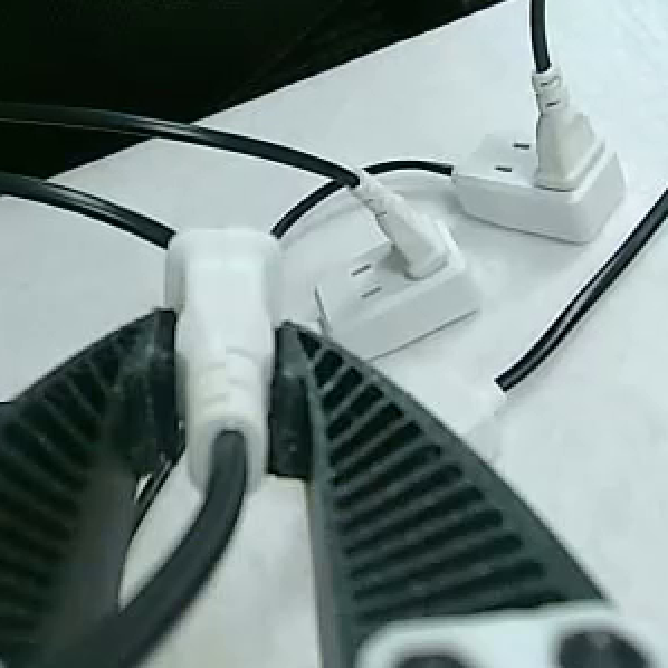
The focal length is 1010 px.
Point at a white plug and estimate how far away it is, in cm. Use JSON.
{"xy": [552, 184], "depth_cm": 32.0}
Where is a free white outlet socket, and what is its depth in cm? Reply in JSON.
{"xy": [374, 307], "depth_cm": 32.0}
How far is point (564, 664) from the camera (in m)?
0.077
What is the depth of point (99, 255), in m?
0.447
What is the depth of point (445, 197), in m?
0.372
